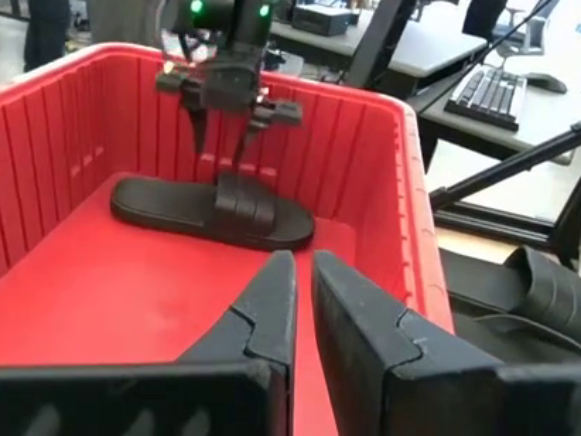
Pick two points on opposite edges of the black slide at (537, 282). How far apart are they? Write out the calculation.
Actual size: about 9.5 cm
Edges: (525, 331), (544, 255)
Size in pixels = sqrt((544 - 525)^2 + (331 - 255)^2) = 78 px
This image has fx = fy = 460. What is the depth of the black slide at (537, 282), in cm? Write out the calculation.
Depth = focal length * actual size / size in pixels = 460 * 9.5 / 78 = 56.0 cm
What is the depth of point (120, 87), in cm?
63.3
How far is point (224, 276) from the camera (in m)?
0.541
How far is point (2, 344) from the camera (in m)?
0.420
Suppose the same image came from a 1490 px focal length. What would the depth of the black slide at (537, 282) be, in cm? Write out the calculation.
Depth = focal length * actual size / size in pixels = 1490 * 9.5 / 78 = 181.5 cm
